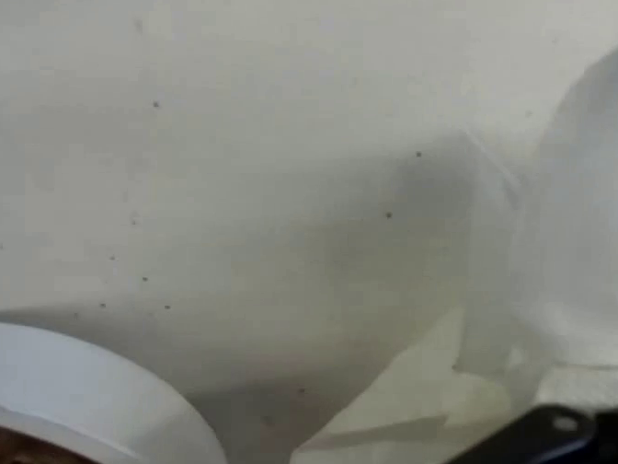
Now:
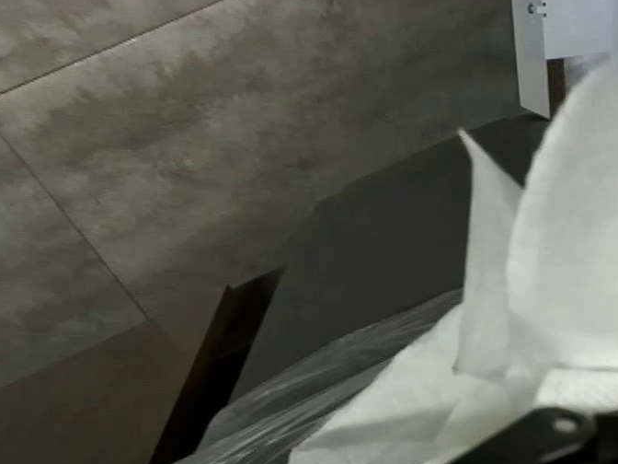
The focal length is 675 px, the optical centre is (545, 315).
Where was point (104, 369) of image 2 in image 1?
out of view
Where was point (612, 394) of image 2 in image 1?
moved
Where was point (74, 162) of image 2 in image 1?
out of view
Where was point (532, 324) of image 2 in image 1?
moved
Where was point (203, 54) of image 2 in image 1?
out of view
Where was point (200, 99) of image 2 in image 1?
out of view
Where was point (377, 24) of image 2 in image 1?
out of view
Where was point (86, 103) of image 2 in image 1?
out of view
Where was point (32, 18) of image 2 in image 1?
out of view
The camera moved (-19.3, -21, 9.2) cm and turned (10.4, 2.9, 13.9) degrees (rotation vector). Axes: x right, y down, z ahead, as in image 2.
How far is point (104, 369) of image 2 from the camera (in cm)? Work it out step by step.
Match in image 1: out of view, so can't triangulate
Depth by eye ≈ 63.8 cm
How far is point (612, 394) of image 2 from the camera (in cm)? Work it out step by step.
Match in image 1: it moved, so can't triangulate
Depth by eye ≈ 13.4 cm
